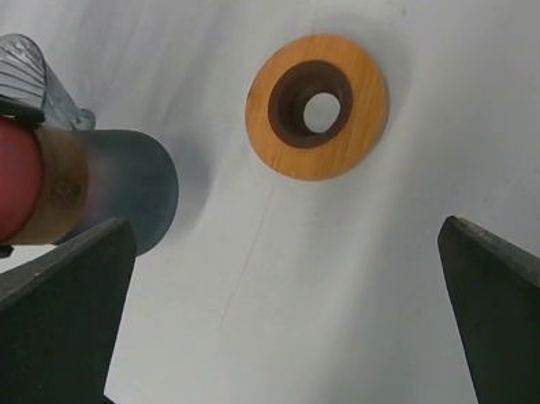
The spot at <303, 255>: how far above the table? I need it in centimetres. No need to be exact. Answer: 0cm.
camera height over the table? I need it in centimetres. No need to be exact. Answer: 33cm.
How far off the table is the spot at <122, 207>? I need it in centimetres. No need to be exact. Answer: 8cm.
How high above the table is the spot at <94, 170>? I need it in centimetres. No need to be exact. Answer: 11cm.
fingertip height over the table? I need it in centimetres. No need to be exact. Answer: 20cm.
